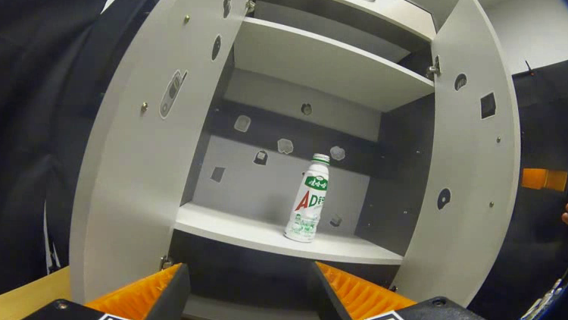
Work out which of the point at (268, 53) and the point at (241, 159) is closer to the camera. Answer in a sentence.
In the comparison between the point at (268, 53) and the point at (241, 159), the closer to the camera is the point at (268, 53).
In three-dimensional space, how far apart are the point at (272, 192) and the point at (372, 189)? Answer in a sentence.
The straight-line distance between the point at (272, 192) and the point at (372, 189) is 28.1 centimeters.
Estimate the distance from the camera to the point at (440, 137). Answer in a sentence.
From the viewpoint of this photo, the point at (440, 137) is 41.2 centimeters away.
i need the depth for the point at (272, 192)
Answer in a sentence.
From where the picture was taken, the point at (272, 192) is about 62.5 centimeters away.
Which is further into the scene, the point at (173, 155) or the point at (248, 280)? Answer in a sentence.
Of the point at (173, 155) and the point at (248, 280), the more remote from the camera is the point at (248, 280).
